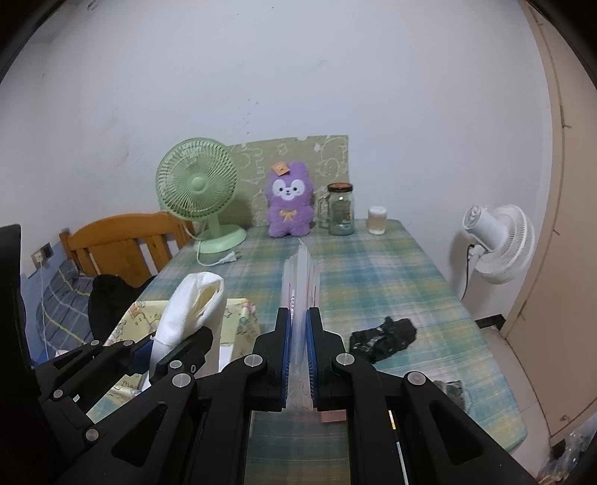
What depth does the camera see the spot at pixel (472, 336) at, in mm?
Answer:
It's roughly 279 mm from the lens.
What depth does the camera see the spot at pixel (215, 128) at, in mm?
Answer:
It's roughly 608 mm from the lens.
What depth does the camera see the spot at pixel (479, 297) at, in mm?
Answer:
It's roughly 899 mm from the lens.
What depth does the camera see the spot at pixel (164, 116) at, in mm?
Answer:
It's roughly 574 mm from the lens.
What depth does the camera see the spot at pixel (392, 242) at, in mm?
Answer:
It's roughly 581 mm from the lens.
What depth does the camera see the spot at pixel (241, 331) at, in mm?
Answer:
It's roughly 235 mm from the lens.
